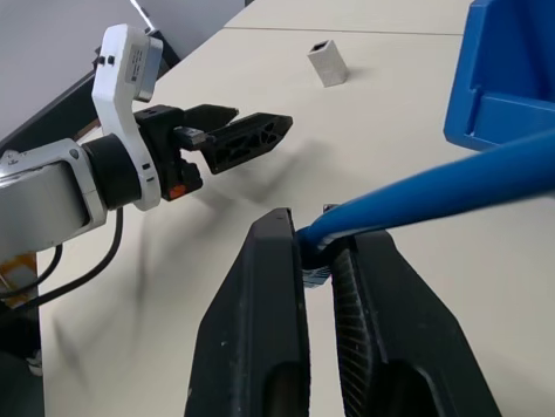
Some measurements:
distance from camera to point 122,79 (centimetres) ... 27.5
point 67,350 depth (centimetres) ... 31.3
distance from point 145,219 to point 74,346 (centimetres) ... 11.2
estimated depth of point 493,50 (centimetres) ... 18.6
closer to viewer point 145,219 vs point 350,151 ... point 350,151
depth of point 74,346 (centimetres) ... 31.3
